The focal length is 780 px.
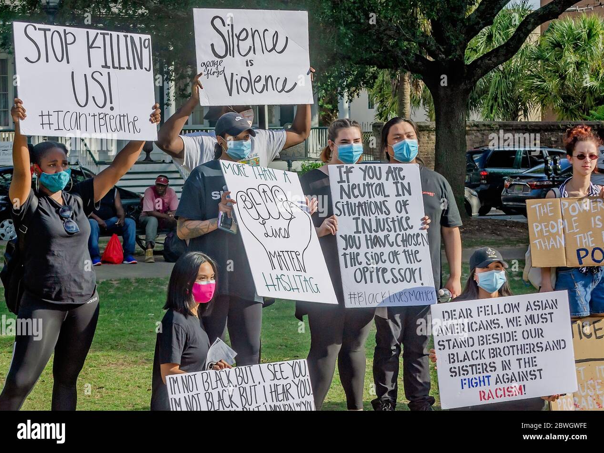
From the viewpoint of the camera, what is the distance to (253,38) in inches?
201

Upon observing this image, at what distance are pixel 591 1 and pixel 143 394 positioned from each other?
3815cm

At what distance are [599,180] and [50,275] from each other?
4.08 meters

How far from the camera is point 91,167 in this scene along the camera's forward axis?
19641mm

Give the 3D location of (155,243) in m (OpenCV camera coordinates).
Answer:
(-2.30, 0.27, 12.29)

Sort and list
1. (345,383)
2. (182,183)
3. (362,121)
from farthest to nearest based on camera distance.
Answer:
(362,121) > (182,183) > (345,383)

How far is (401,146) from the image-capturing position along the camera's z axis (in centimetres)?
495

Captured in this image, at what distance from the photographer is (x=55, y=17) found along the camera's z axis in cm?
1330

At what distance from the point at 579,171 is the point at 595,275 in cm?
66

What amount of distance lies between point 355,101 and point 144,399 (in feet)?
105

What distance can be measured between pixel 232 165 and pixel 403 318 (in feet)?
4.86

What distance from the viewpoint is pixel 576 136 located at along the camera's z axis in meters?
4.82

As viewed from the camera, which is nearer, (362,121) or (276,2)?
(276,2)

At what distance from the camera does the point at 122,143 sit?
71.8ft

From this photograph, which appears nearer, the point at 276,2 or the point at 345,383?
the point at 345,383

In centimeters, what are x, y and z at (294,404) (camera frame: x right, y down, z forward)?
(-4, 98, 433)

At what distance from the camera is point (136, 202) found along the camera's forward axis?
1339 centimetres

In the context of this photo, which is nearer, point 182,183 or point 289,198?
point 289,198

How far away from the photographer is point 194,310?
4.25 meters

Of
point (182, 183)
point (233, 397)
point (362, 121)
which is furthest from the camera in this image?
point (362, 121)

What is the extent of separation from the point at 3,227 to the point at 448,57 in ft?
28.0

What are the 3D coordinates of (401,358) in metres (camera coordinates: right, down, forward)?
(0.86, 1.14, 6.79)

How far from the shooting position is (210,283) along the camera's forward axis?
4250mm
